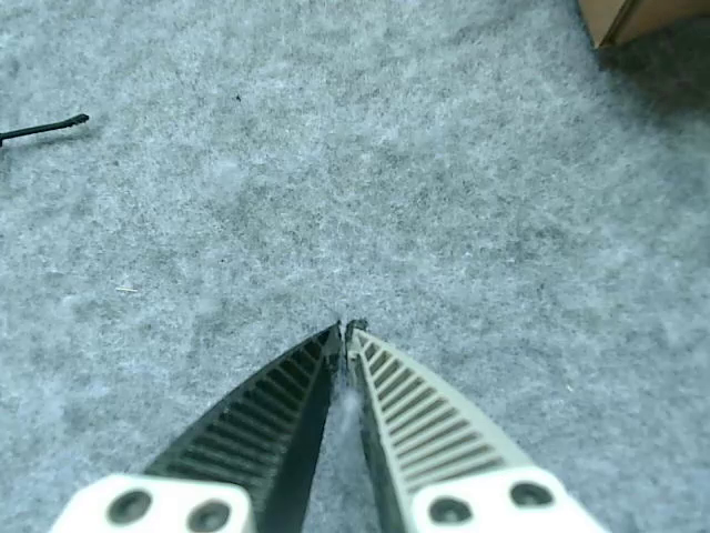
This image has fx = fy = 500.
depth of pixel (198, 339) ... 15 cm.
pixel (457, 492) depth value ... 7 cm.
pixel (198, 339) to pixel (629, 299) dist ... 12 cm.
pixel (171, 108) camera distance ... 15 cm.
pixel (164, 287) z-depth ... 15 cm.
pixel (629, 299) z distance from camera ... 12 cm.
